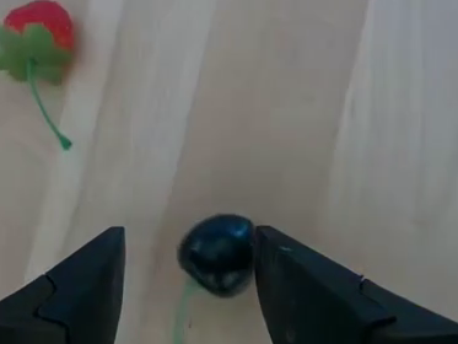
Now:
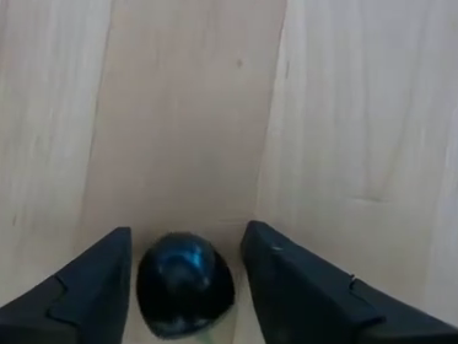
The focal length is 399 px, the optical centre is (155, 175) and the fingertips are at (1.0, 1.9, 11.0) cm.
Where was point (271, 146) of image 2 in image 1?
[335, 173]
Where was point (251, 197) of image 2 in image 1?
[312, 215]
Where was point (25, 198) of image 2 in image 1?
[120, 198]
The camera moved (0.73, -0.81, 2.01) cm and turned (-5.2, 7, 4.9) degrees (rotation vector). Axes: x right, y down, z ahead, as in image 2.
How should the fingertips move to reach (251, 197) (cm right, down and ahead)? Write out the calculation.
Same point in image 1: (312, 215)
Lens distortion: small
Without the rotation = (312, 215) rotated by (5.2, -7, -4.9) degrees = (259, 167)
Shift in y = 167 - 197 = -30 px
Pixels from centre = 167 - 175 = -8 px
Depth = (focal length * move down - pixels from centre * move ahead) / shift = (399 * (-0.81) - (-8) * 2.01) / (-30) = (-323.19 - (-16.08)) / (-30) = -307.11 / (-30) = 10.2 cm
Right of the camera = (x - centre x) * depth / focal length = (251 - 155) * 10.2 / 399 = 2.5 cm
Down from the camera = (y - centre y) * depth / focal length = (197 - 175) * 10.2 / 399 = 0.6 cm
Offset = (right, down, depth) - fingertips = (2.5, 0.6, 10.2) - (1.0, 1.9, 11.0) = (1.5, -1.3, -0.8) cm
Between the fingers? maybe
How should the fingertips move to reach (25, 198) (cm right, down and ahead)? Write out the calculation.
Same point in image 1: (120, 198)
Lens distortion: small
Without the rotation = (120, 198) rotated by (5.2, -7, -4.9) degrees = (71, 167)
Shift in x = 71 - 25 = 46 px
Pixels from centre = 71 - 155 = -84 px
Depth = (focal length * move right - pixels from centre * move ahead) / shift = (399 * 0.73 - (-84) * 2.01) / 46 = (291.27 - (-168.84)) / 46 = 460.11 / 46 = 10.0 cm
Right of the camera = (x - centre x) * depth / focal length = (25 - 155) * 10.0 / 399 = -3.3 cm
Down from the camera = (y - centre y) * depth / focal length = (198 - 175) * 10.0 / 399 = 0.6 cm
Offset = (right, down, depth) - fingertips = (-3.3, 0.6, 10.0) - (1.0, 1.9, 11.0) = (-4.3, -1.3, -1.0) cm
Between the fingers? maybe
